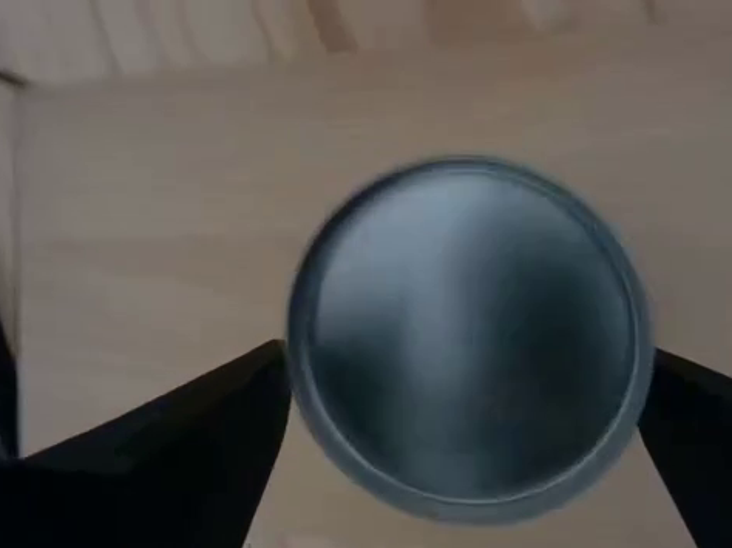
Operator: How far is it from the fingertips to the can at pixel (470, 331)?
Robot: About 2.1 cm.
